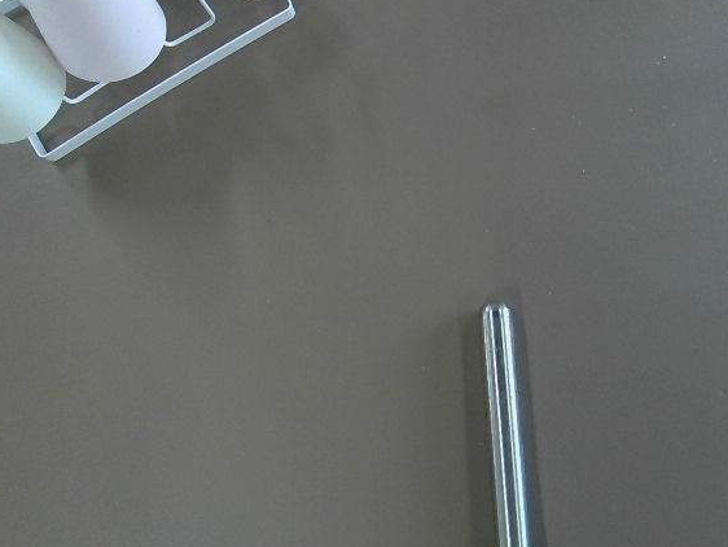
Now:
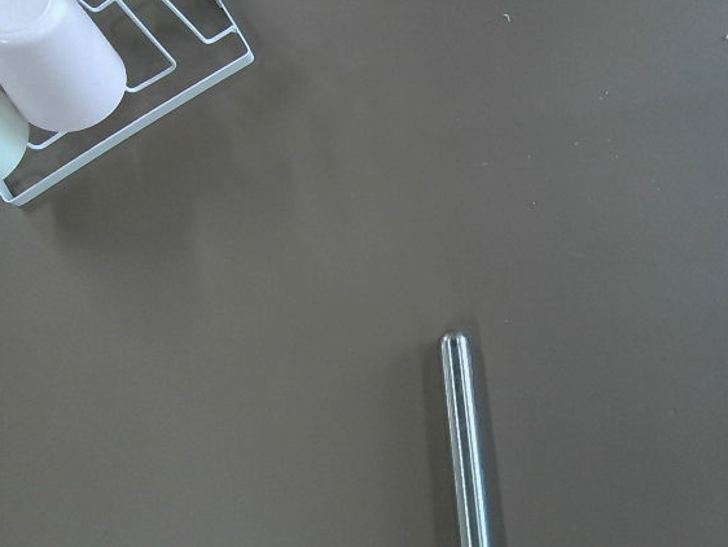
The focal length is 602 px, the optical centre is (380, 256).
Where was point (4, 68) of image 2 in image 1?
[44, 10]
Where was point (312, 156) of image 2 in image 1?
[353, 117]
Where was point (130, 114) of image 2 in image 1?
[167, 69]
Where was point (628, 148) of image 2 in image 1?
[686, 116]
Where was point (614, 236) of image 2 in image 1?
[667, 208]
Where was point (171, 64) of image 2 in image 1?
[210, 17]
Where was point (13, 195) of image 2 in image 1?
[47, 150]
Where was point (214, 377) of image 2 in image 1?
[248, 342]
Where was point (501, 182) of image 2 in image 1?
[550, 148]
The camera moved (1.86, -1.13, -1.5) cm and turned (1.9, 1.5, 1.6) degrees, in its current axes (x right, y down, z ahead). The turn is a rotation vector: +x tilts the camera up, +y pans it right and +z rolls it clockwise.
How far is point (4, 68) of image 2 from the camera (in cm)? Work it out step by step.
In image 1: (44, 10)
Lens distortion: small
With the camera's turn undone = (44, 10) rotated by (-1.9, -1.5, -1.6) degrees = (21, 39)
Shift in y = 39 - 68 = -29 px
Pixels from centre = 39 - 256 = -217 px
Depth = (focal length * move down - pixels from centre * move ahead) / shift = (602 * (-1.13) - (-217) * (-1.5)) / (-29) = (-680.26 - 325.5) / (-29) = -1005.76 / (-29) = 34.7 cm
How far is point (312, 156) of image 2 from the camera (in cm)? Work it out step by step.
In image 1: (353, 117)
Lens distortion: small
With the camera's turn undone = (353, 117) rotated by (-1.9, -1.5, -1.6) degrees = (334, 139)
Shift in x = 334 - 312 = 22 px
Pixels from centre = 334 - 380 = -46 px
Depth = (focal length * move right - pixels from centre * move ahead) / shift = (602 * 1.86 - (-46) * (-1.5)) / 22 = (1119.72 - 69) / 22 = 1050.72 / 22 = 47.8 cm
